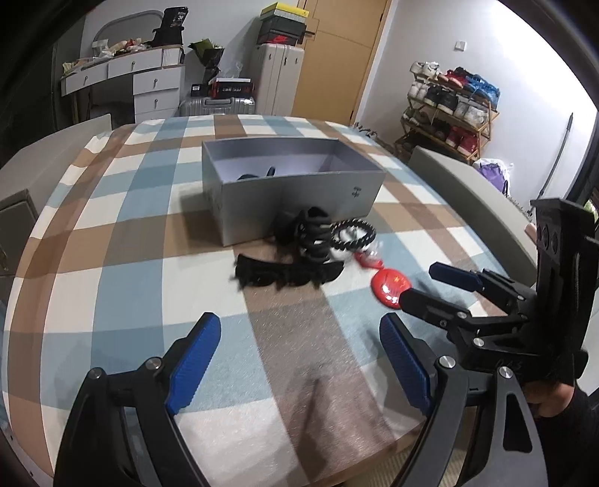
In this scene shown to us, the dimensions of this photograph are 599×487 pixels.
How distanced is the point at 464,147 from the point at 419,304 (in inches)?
57.27

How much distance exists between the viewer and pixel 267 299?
0.560 feet

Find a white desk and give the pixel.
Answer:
(143,61)

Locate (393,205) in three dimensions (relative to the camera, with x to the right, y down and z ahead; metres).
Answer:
(0.139, -0.076, 0.318)

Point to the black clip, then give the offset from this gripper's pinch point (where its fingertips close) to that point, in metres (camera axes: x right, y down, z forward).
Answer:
(288, 273), offset (-0.009, -0.022, 0.046)

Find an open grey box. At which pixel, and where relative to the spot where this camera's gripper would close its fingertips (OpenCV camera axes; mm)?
[299,195], offset (0, -88, 66)

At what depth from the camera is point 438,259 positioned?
253mm

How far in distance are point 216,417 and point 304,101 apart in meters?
2.382

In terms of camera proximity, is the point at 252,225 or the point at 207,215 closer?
the point at 252,225

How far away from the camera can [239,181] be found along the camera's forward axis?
0.157 metres

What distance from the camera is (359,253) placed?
8.61 inches

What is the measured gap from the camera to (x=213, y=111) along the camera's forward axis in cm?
110.0

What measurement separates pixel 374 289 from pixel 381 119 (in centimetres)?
232.1

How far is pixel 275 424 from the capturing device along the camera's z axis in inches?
4.33

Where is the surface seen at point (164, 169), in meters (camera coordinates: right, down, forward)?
(-0.190, -0.121, 0.268)

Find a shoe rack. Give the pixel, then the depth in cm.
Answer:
(449, 109), 99.9 cm

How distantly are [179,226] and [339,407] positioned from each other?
0.676 ft

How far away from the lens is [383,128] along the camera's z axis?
1915mm

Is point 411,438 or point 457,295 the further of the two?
point 457,295

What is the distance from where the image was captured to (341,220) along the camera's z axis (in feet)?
0.836

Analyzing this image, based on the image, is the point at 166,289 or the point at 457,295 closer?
the point at 166,289
